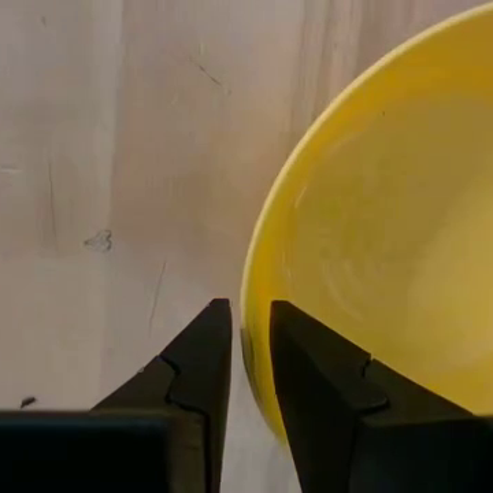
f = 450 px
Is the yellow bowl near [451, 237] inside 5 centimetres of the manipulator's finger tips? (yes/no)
no

